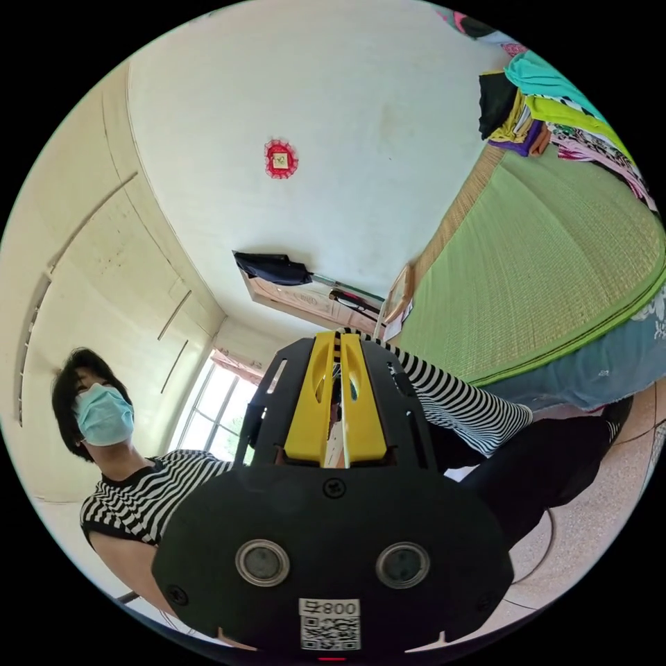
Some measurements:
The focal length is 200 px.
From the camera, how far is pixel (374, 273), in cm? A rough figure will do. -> 175 centimetres
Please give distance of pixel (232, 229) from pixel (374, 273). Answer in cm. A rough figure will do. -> 164 centimetres
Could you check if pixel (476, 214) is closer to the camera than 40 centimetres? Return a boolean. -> false
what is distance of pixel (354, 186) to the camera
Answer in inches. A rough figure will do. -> 43 inches
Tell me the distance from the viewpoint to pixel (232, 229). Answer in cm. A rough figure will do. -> 179 centimetres
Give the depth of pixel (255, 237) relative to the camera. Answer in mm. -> 1817 millimetres
